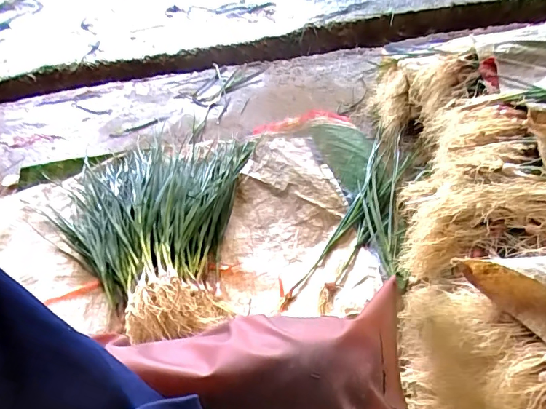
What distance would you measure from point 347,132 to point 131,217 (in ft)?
1.86

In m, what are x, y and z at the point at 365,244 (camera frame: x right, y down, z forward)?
(0.186, 0.080, 0.848)

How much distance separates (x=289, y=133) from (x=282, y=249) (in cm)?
35.0

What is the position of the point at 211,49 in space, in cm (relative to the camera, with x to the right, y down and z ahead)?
(-22.1, -55.6, 151.8)

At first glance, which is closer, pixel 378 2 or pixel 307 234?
pixel 307 234

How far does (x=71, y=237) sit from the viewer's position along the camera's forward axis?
931 mm

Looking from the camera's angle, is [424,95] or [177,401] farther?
[424,95]

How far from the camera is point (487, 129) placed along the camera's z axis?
29.35 inches

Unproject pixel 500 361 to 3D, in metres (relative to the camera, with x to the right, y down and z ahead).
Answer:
(0.251, 0.173, 0.467)

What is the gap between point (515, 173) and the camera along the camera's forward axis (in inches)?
24.02

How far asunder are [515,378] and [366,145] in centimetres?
70.0

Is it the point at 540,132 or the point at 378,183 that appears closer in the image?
the point at 540,132

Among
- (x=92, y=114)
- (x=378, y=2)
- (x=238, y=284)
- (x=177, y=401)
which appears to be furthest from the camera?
(x=378, y=2)

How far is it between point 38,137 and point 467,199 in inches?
46.31

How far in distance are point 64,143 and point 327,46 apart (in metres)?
1.02

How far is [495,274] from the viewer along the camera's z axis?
53.0 cm

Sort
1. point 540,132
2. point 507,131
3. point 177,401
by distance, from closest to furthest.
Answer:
point 177,401, point 540,132, point 507,131

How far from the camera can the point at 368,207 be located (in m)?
0.92

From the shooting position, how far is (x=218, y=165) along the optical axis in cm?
106.0

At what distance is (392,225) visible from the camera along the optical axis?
0.90 m

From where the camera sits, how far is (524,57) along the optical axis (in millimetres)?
947

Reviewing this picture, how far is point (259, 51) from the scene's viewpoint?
1606mm

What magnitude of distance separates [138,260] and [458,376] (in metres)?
0.57
